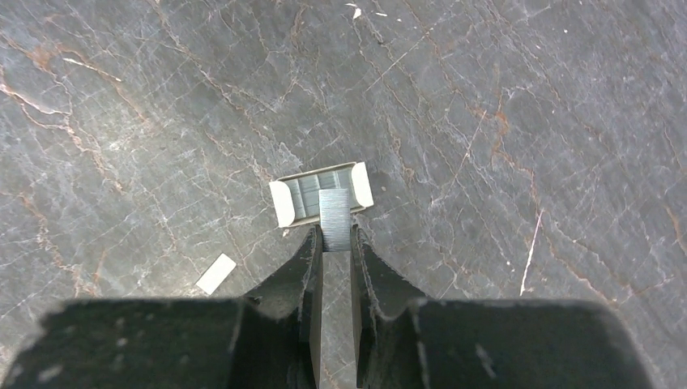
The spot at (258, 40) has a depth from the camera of 230 millimetres.
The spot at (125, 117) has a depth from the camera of 218 millimetres.
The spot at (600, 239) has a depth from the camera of 280 millimetres.
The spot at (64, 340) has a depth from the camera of 31 millimetres.
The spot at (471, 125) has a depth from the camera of 258 millimetres.
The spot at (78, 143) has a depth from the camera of 214 millimetres.
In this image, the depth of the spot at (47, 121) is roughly 210 millimetres.
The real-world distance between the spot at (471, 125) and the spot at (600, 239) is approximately 145 millimetres.
